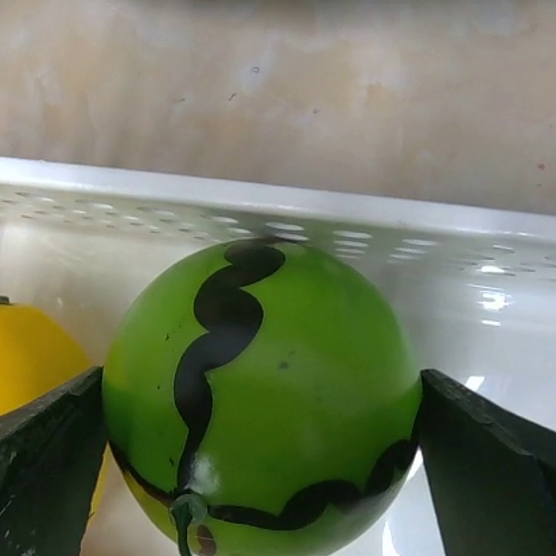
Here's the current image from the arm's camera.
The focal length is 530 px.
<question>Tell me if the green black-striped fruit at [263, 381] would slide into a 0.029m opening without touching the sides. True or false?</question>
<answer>false</answer>
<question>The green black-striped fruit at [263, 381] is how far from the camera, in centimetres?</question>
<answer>10.3cm</answer>
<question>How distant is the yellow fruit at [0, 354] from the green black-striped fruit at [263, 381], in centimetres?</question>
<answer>8.7cm</answer>
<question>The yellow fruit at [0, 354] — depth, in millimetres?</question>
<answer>147mm</answer>
